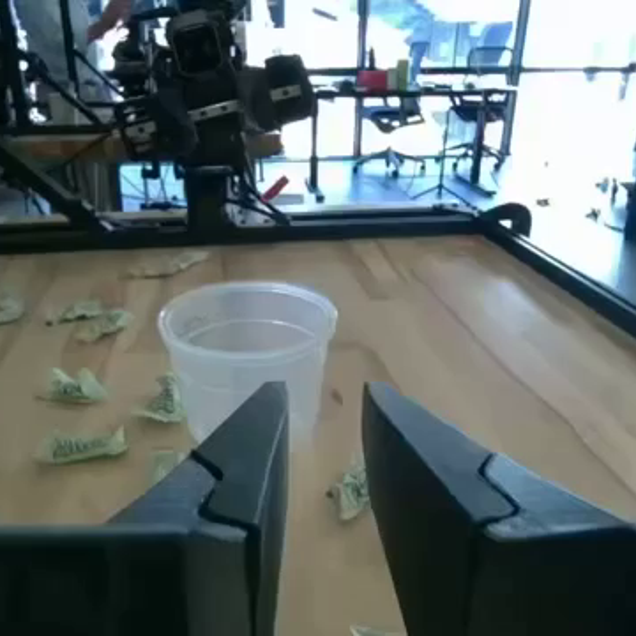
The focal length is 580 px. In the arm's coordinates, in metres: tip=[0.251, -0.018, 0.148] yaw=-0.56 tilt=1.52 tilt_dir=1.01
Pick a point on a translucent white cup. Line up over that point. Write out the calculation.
Translucent white cup: pixel (244, 329)
Spot straight below the gripper: below the image
Gap right in the image ≈ -0.042 m
Gap up in the image ≈ 0.264 m
Image right, in the arm's axes = (cos(yaw), sin(yaw)) = (cos(-0.56), sin(-0.56)) = (0.847, -0.531)
Image up, in the arm's axes = (-sin(yaw), cos(yaw)) = (0.531, 0.847)
Move = gap right × image right + gap up × image up = -0.042 × (0.847, -0.531) + 0.264 × (0.531, 0.847) = (0.105, 0.246) m
Goal = tip + move = (0.251, -0.018) + (0.105, 0.246) = (0.356, 0.228) m
Distance to move = √(0.105² + 0.246²) = 0.267 m
Lined up already (within 0.02 m)? 0.267 ≥ 0.02, so no
